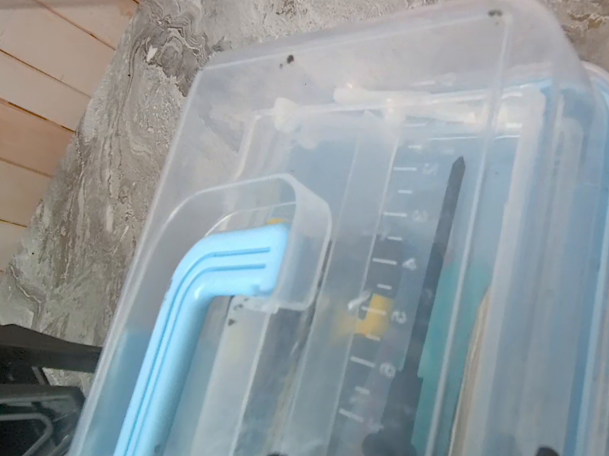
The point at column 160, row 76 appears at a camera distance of 20.6 inches.
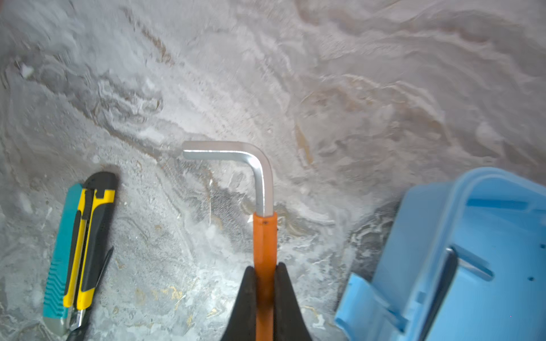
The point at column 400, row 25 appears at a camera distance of 8.5 inches.
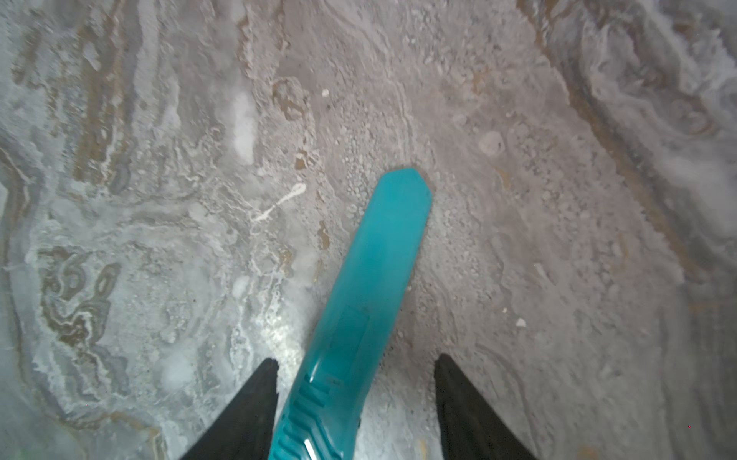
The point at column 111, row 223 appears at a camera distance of 5.2 inches.
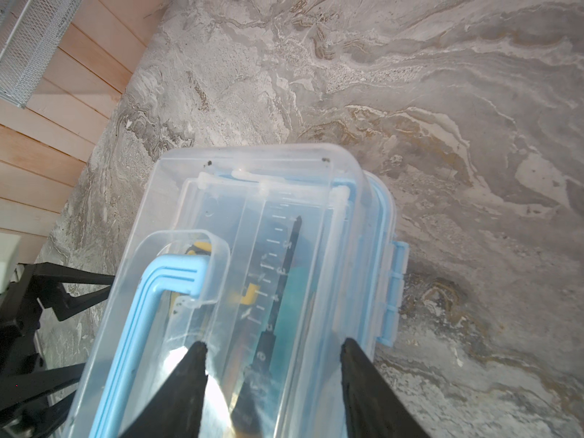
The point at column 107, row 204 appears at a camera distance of 16.4 inches.
